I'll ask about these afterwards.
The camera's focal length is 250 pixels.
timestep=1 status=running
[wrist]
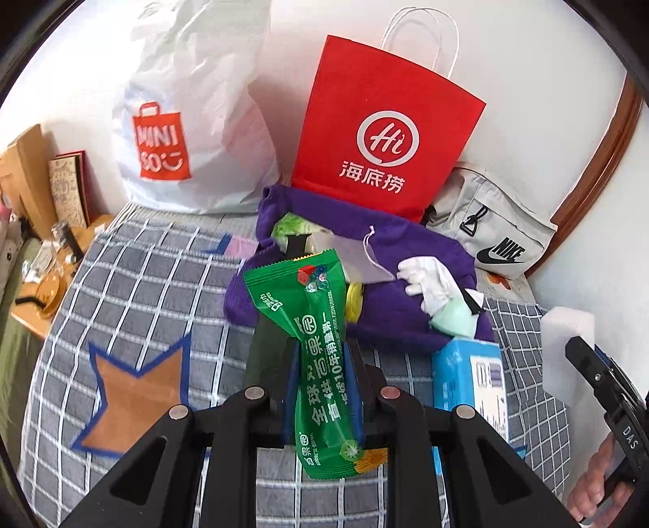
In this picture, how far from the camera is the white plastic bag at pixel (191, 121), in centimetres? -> 18.8
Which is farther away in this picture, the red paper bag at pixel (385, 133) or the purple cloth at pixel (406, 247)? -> purple cloth
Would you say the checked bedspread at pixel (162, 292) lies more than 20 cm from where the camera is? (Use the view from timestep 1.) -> Yes
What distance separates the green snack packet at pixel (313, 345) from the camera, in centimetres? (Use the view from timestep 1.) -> 11.8
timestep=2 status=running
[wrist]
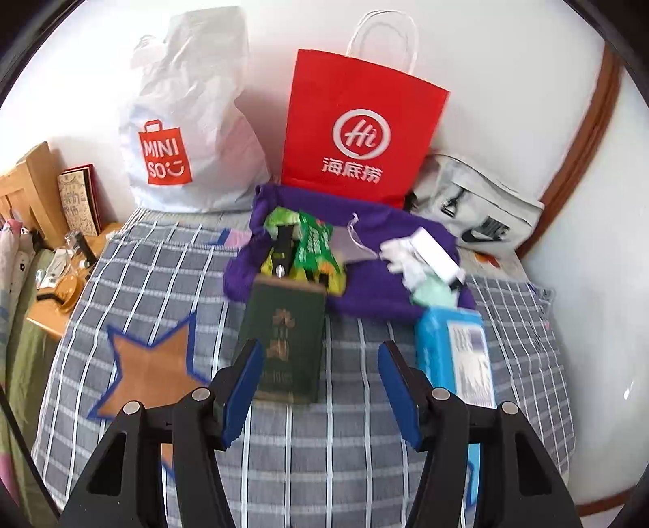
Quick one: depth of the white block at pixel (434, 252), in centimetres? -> 31.4
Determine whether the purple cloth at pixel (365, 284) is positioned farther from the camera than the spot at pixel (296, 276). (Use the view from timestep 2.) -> Yes
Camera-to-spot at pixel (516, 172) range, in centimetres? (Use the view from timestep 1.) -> 40.0
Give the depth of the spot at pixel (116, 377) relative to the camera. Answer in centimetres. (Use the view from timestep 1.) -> 17.5
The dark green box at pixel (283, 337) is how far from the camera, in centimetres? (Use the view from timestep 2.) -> 22.0
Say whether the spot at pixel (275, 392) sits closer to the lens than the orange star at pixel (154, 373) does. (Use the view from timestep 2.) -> Yes
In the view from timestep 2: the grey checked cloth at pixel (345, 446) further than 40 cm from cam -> No
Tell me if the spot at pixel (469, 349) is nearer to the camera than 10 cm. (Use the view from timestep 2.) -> No
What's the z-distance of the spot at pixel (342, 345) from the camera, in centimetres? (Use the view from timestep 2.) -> 29.2
